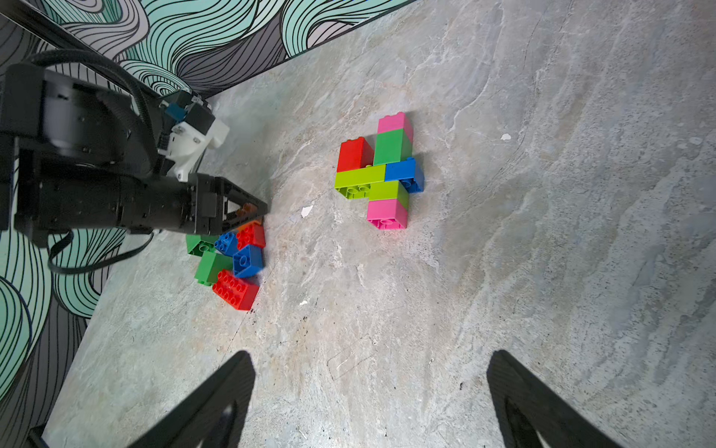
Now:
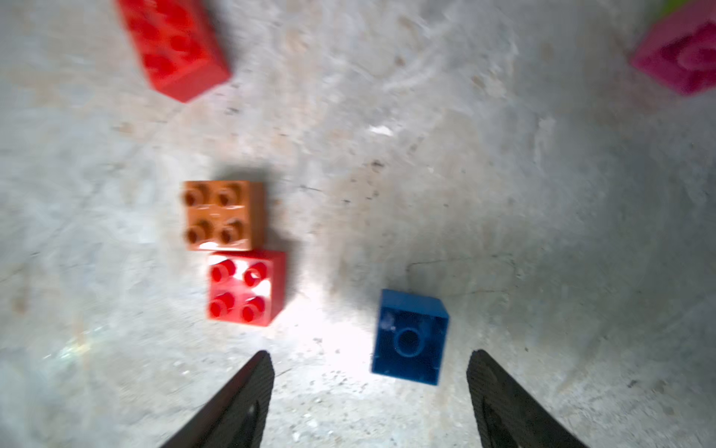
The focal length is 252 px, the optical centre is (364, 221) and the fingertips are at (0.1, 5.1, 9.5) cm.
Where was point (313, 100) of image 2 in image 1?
[279, 303]
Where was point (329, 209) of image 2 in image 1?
[291, 348]
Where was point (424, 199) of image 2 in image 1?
[325, 324]
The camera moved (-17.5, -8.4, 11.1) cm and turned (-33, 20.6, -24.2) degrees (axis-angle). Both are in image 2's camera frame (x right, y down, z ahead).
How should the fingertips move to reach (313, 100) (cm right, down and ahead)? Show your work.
In image 1: (279, 303)
Lens distortion: small
Corrected for the turn = (279, 303) rotated by (33, -20.6, 24.2) degrees = (153, 80)
Disparity in x = 153 - 313 = -160 px
Pixels from centre = 153 - 364 = -211 px
Depth = (focal length * move right - pixels from centre * move ahead) / disparity = (252 * (-17.5) - (-211) * 11.1) / (-160) = (-4410 - (-2342.1)) / (-160) = -2067.9 / (-160) = 12.9 cm
Right of the camera: about -2.6 cm
Down from the camera: about -5.8 cm
From the fingertips = (right, down, depth) - fingertips = (-2.6, -5.8, 12.9) - (0.1, 5.1, 9.5) = (-2.7, -10.9, 3.4) cm
Would the fingertips close on that exact spot? no
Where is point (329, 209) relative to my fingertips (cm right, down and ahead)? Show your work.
In image 1: (291, 348)
Lens distortion: small
Corrected for the turn = (291, 348) rotated by (33, -20.6, 24.2) degrees = (165, 139)
Disparity in x = 165 - 329 = -164 px
Pixels from centre = 165 - 364 = -199 px
Depth = (focal length * move right - pixels from centre * move ahead) / disparity = (252 * (-17.5) - (-199) * 11.1) / (-164) = (-4410 - (-2208.9)) / (-164) = -2201.1 / (-164) = 13.4 cm
Right of the camera = (x - centre x) * depth / focal length = (329 - 364) * 13.4 / 252 = -1.9 cm
Down from the camera = (y - centre y) * depth / focal length = (209 - 221) * 13.4 / 252 = -0.6 cm
From the fingertips = (right, down, depth) - fingertips = (-1.9, -0.6, 13.4) - (0.1, 5.1, 9.5) = (-2.0, -5.7, 3.9) cm
Would the fingertips close on that exact spot? no
